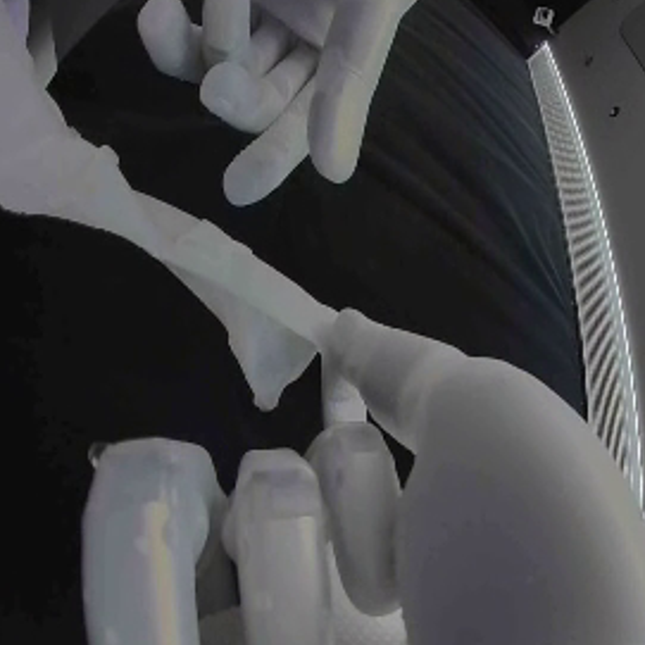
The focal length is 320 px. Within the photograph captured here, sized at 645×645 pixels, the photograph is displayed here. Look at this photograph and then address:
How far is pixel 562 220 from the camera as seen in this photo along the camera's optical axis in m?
1.394

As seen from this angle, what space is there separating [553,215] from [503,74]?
81.5 centimetres

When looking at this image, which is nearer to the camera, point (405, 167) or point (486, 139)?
point (405, 167)

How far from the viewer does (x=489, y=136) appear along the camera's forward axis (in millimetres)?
1226

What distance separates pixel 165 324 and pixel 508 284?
1006 millimetres

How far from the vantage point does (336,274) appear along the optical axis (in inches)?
27.90

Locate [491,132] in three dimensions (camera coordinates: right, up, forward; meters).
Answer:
(0.698, 0.731, 1.255)

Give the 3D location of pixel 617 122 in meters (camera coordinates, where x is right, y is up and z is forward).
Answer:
(1.521, 1.047, 1.215)

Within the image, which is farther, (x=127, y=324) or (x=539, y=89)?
(x=539, y=89)

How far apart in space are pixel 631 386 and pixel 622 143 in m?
1.109

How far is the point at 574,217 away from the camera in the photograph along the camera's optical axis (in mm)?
1333

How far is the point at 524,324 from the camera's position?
972 millimetres

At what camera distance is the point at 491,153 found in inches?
46.94

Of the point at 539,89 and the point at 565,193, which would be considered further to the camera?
the point at 539,89

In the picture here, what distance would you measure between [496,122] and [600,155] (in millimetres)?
693

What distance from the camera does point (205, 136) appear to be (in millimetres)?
695

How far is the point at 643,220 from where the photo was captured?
3.222 ft

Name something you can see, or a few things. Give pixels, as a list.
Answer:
- mask [158, 229]
